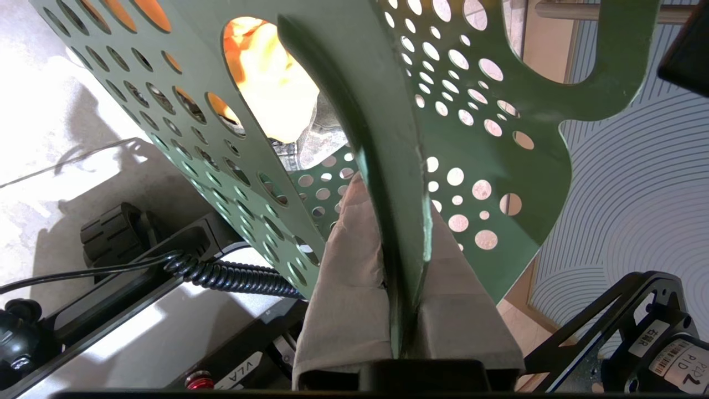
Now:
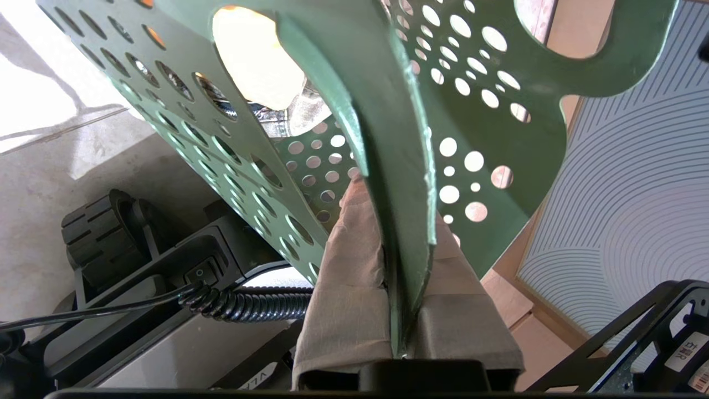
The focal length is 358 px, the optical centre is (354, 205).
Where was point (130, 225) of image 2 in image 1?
[137, 228]
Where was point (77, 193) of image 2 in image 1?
[96, 208]
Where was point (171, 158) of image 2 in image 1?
[177, 177]
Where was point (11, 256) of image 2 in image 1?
[39, 263]
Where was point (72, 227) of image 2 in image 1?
[89, 230]
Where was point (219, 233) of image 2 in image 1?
[206, 223]
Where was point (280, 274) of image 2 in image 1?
[252, 255]
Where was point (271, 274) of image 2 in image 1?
[244, 254]
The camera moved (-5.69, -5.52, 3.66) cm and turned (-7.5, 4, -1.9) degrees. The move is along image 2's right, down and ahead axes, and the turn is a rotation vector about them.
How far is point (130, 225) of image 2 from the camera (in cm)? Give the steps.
Match in image 1: (137, 228)
Lens distortion: small
Without the rotation = (137, 228) rotated by (7.5, -4, 1.9) degrees = (101, 173)
Shift in y = 173 − 225 = -52 px
Pixels from centre = 173 − 205 = -32 px
Depth = (focal length × move down − pixels from centre × move ahead) ÷ shift = (358 × (-5.52) − (-32) × 3.66) ÷ (-52) = (-1976.16 − (-117.12)) ÷ (-52) = -1859.04 ÷ (-52) = 35.8 cm
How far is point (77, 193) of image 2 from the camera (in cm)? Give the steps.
Match in image 1: (96, 208)
Lens distortion: small
Without the rotation = (96, 208) rotated by (7.5, -4, 1.9) degrees = (54, 150)
Shift in y = 150 − 193 = -43 px
Pixels from centre = 150 − 205 = -55 px
Depth = (focal length × move down − pixels from centre × move ahead) ÷ shift = (358 × (-5.52) − (-55) × 3.66) ÷ (-43) = (-1976.16 − (-201.3)) ÷ (-43) = -1774.86 ÷ (-43) = 41.3 cm
